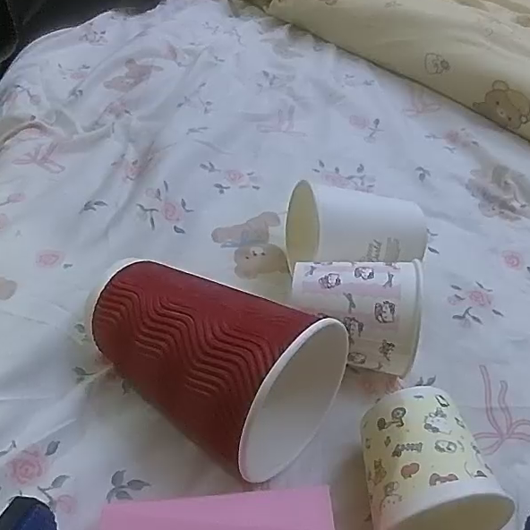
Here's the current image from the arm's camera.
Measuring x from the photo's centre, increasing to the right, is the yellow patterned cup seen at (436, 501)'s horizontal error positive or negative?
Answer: Positive.
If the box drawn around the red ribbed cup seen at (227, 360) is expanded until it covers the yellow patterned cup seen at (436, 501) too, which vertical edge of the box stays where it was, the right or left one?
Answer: Left.
